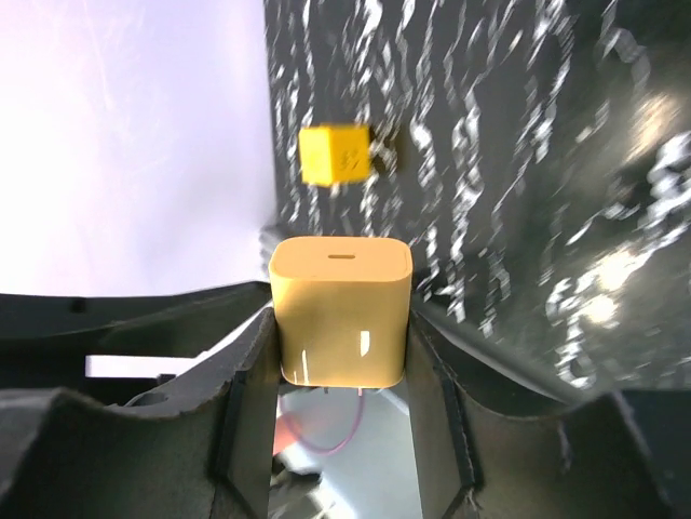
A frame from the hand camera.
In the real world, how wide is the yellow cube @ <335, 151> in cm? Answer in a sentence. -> To grasp the yellow cube @ <335, 151>, the gripper must open about 7.8 cm.
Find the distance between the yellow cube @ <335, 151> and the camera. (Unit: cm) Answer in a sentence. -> The yellow cube @ <335, 151> sits 45.4 cm from the camera.
